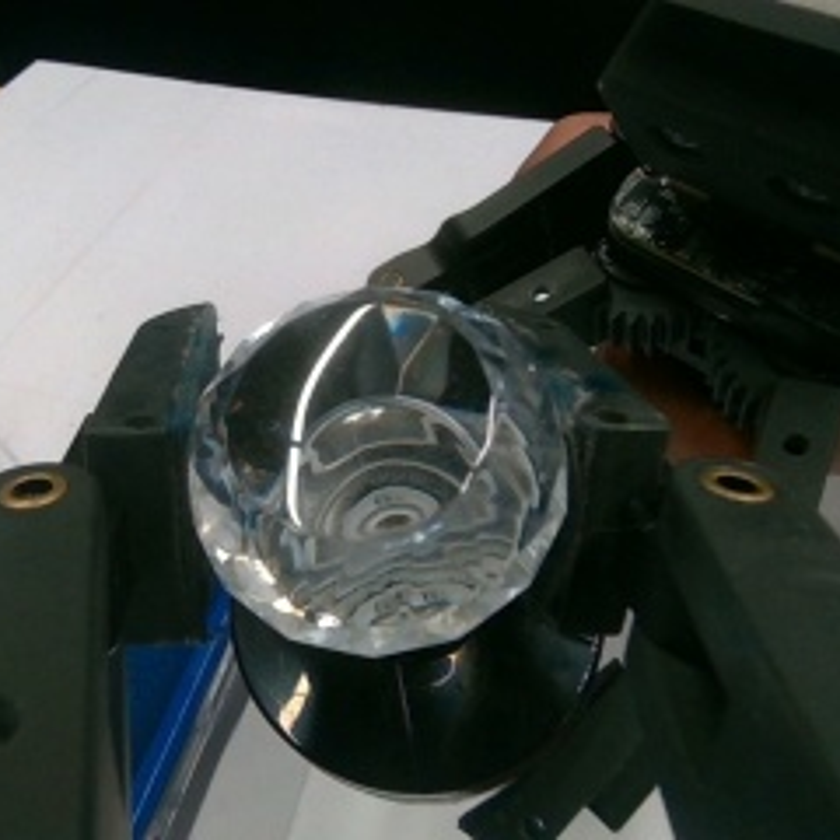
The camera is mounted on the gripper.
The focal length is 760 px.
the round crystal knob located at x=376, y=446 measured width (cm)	4.1
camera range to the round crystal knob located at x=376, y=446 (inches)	3.3
